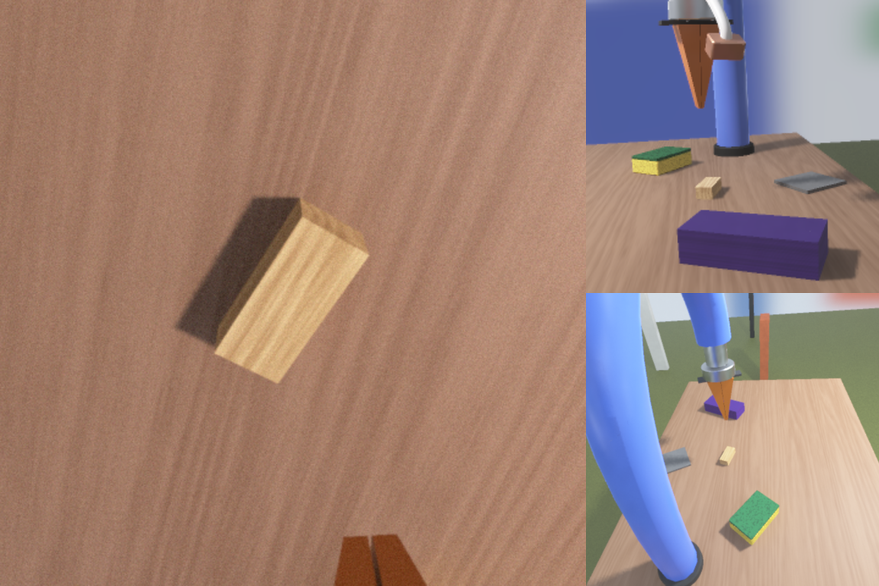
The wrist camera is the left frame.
The photo places the block @ (291, 291) at a depth of 20.5 centimeters.
Along the camera's viewing axis, the point at (190, 116) is 19.8 centimeters out.
The distance from the camera to the point at (309, 104) is 19.7 centimeters.
